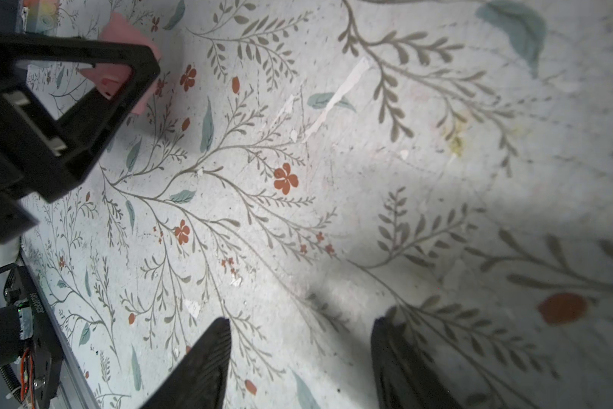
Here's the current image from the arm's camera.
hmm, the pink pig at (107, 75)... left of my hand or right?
Looks like left.
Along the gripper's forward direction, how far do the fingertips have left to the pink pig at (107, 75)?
Roughly 3.7 in.
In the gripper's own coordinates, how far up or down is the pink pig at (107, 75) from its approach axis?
You'd move 3.0 in up.
